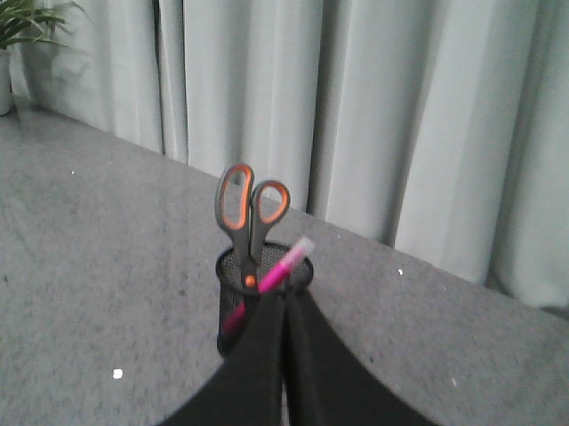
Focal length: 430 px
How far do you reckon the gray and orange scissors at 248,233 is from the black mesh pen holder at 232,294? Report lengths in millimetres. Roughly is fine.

roughly 68 mm

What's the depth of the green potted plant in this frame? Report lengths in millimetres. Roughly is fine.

roughly 938 mm

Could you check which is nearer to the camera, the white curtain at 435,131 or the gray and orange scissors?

the gray and orange scissors

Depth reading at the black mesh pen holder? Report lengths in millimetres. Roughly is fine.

roughly 377 mm

